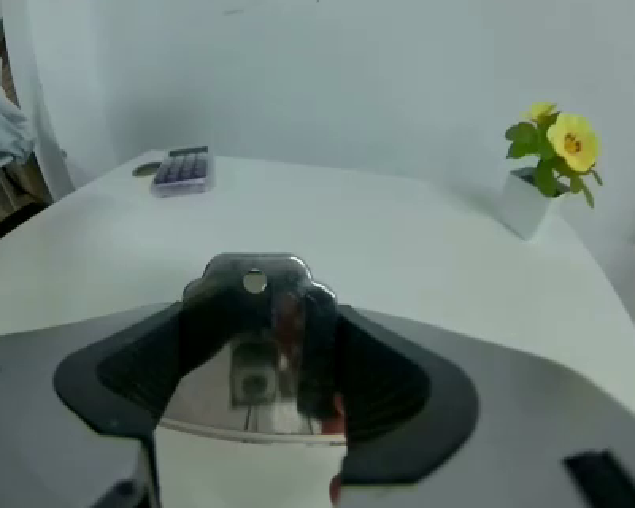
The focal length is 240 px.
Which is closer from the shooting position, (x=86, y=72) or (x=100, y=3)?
(x=100, y=3)

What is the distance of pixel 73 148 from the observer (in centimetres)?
46.6

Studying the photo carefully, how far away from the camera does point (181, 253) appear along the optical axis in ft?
0.771

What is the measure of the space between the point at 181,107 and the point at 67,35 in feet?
1.666

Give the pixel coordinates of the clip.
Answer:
(253, 278)

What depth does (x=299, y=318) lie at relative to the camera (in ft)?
0.337

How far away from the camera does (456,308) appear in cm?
21.7

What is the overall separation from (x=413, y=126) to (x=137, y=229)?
489 millimetres

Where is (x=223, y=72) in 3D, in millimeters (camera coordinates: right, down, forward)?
(-194, -386, 387)

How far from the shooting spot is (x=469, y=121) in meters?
0.374

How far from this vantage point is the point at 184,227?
0.862 ft

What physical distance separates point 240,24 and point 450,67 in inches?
16.16

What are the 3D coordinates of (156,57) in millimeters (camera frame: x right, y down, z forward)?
(-393, -476, 374)

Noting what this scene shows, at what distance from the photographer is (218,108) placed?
1.471 feet

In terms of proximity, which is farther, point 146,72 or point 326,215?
point 146,72

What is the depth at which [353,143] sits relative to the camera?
45.2cm

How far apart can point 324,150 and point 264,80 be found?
0.643 ft

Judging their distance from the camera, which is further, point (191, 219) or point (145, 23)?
point (145, 23)
